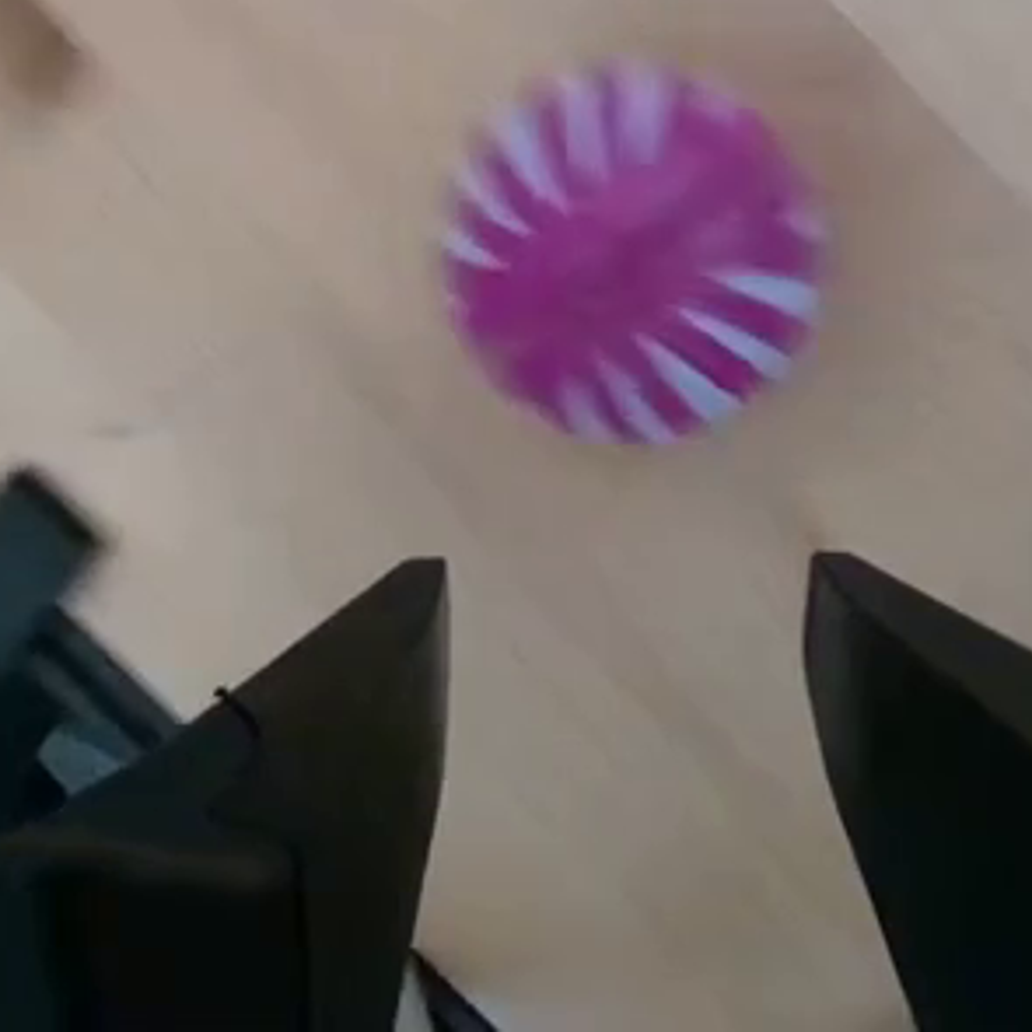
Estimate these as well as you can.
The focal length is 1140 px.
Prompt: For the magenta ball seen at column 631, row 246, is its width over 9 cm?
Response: No.

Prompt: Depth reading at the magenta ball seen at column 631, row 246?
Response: 15.3 cm.

